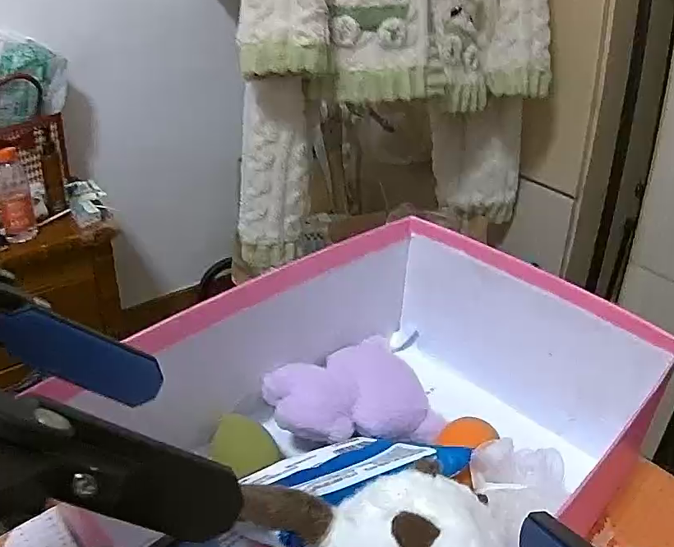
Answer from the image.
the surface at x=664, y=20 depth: 85.8 centimeters
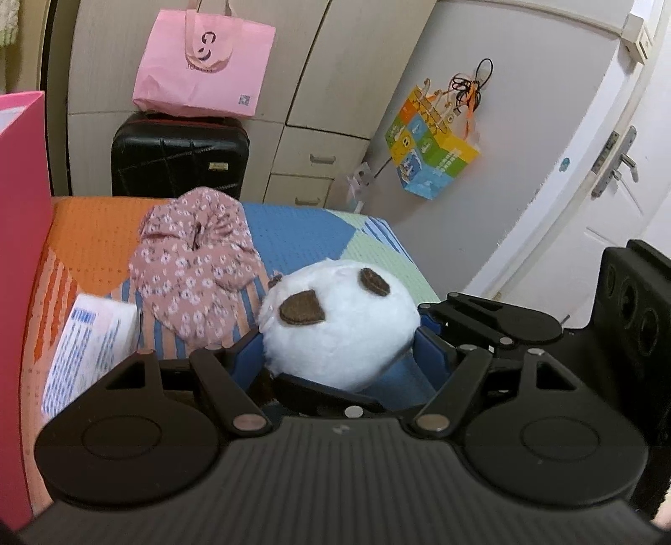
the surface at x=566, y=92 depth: 46.0 centimeters
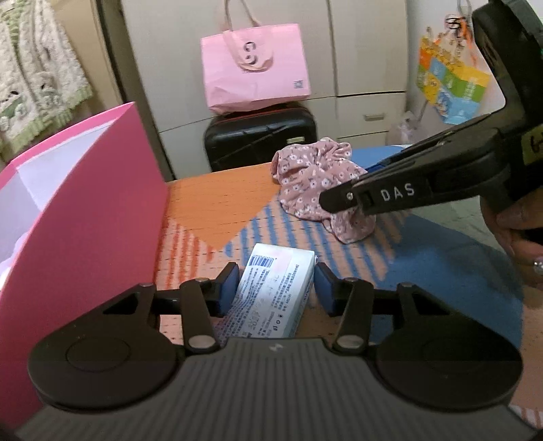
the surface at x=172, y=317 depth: 15.2 centimeters
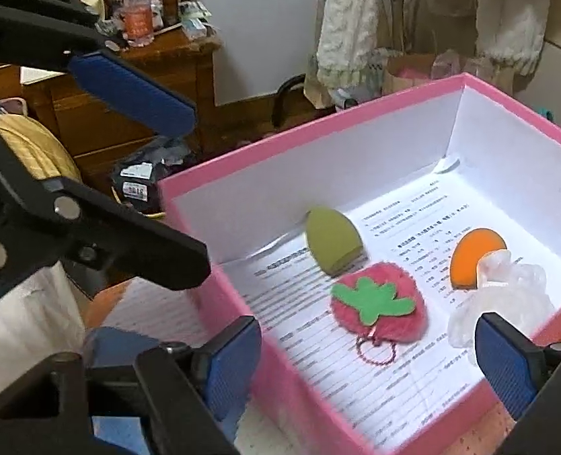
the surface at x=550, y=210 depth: 37.6 centimeters
